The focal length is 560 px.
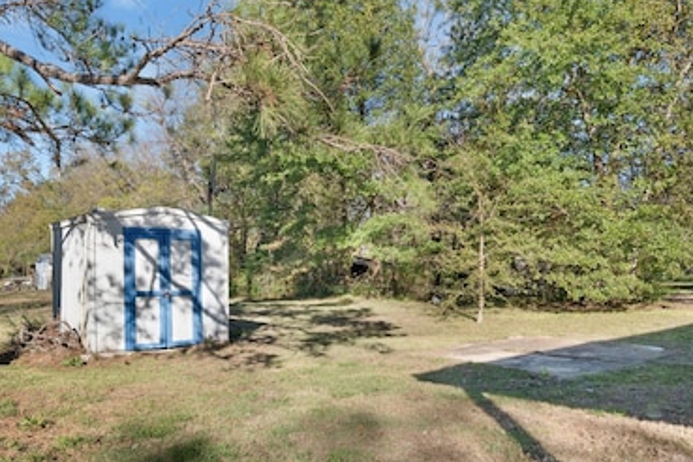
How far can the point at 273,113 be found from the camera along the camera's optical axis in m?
4.05

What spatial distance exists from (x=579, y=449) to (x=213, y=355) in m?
5.29

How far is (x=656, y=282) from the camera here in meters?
13.7

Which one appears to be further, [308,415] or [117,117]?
[117,117]

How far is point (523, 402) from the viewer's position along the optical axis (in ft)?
15.8

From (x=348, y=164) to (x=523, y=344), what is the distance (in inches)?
197

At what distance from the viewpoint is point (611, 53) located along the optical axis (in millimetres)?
13386

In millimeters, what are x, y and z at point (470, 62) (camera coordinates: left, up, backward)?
(-3391, 4587, -16234)

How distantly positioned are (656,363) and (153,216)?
22.3 ft

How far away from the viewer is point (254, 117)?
4421mm

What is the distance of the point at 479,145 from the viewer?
14486 mm

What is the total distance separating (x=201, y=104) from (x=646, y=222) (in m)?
11.5

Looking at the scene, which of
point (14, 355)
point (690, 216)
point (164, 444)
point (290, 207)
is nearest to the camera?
point (164, 444)

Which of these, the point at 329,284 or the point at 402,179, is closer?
the point at 402,179

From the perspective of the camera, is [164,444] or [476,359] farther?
[476,359]

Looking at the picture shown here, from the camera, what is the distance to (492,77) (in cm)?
1396

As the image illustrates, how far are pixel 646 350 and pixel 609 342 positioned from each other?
2.84ft

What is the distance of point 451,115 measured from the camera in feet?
51.5

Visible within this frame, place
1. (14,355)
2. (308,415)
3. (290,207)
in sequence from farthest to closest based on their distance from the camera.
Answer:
(290,207)
(14,355)
(308,415)

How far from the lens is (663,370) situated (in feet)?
21.1

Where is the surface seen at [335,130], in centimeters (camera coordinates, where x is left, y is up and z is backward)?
(11, 83, -482)

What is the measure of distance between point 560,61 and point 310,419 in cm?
1133

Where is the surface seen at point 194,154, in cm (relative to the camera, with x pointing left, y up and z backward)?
(549, 267, -2005)
